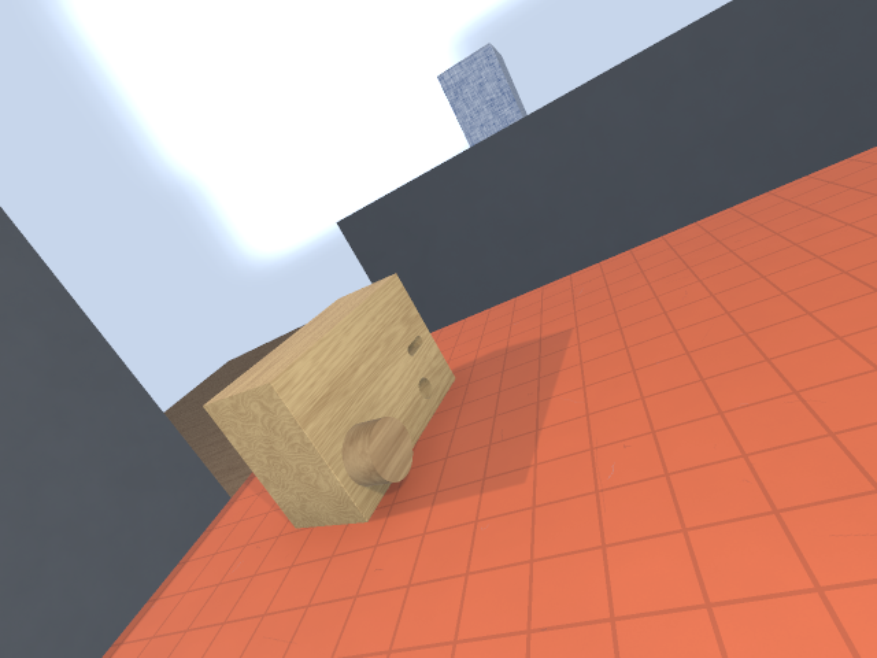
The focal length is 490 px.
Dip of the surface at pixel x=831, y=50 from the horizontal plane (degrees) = 90
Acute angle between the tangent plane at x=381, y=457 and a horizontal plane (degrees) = 90
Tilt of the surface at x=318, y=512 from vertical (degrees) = 0
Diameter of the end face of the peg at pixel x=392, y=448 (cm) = 4.2
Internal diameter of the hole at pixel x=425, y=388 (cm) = 1.8
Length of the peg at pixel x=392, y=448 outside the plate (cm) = 2.4
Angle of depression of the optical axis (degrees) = 16
